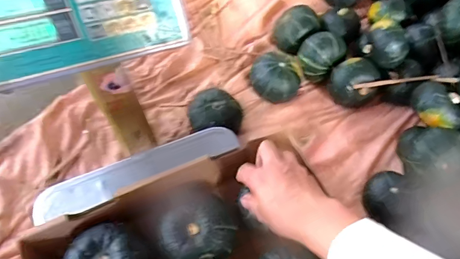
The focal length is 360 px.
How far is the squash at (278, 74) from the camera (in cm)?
67.7
